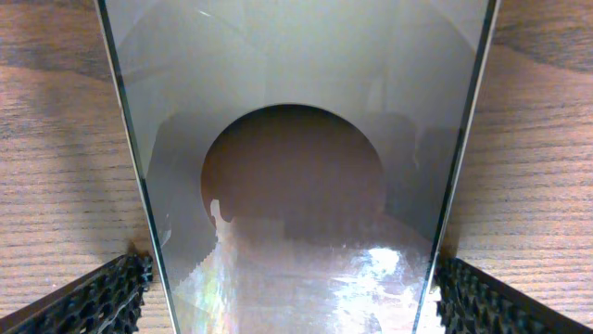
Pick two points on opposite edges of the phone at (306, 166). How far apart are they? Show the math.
Physical size ≈ 8.6 cm
Opposite edges: (134, 166), (459, 166)
Size in pixels = 459 − 134 = 325 px
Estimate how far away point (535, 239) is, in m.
0.090
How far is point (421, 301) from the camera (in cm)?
9.8
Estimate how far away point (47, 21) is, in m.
0.067
